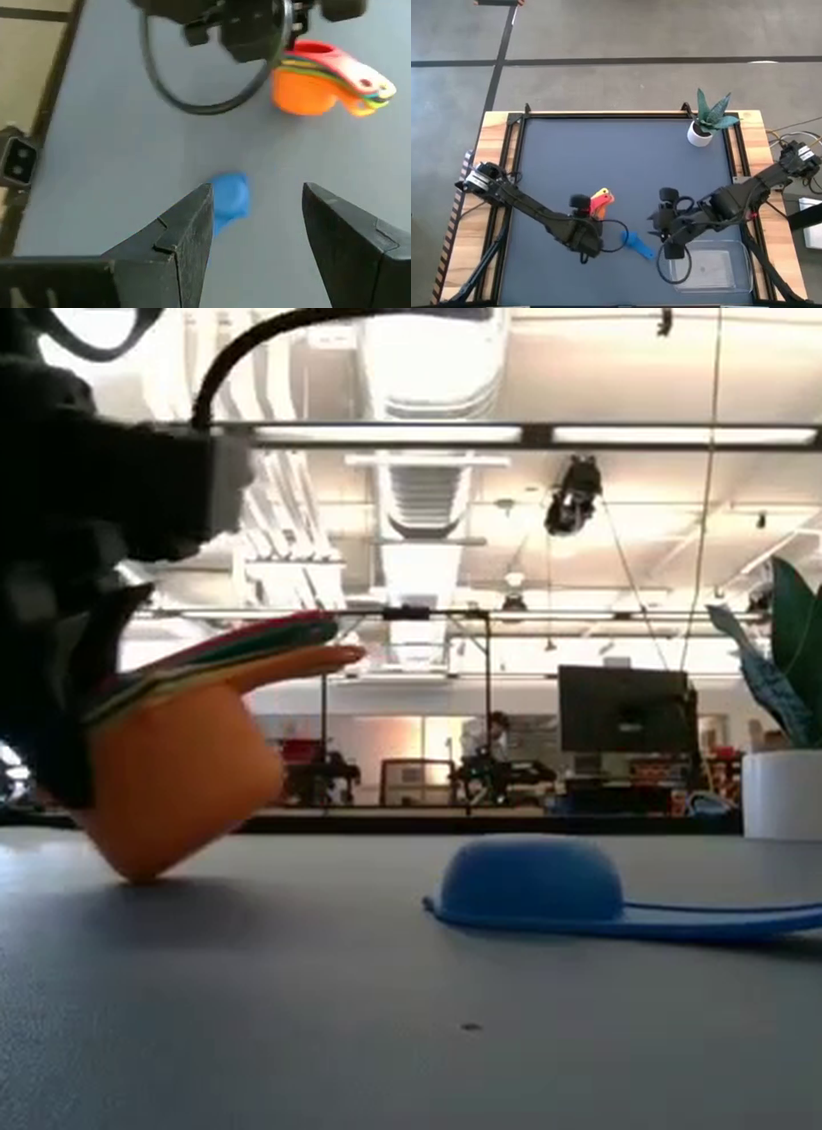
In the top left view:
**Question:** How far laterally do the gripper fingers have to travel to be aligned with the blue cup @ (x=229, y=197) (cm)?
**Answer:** 2.0 centimeters to the left

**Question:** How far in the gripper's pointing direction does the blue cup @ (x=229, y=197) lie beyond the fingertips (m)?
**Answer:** approximately 0.181 meters

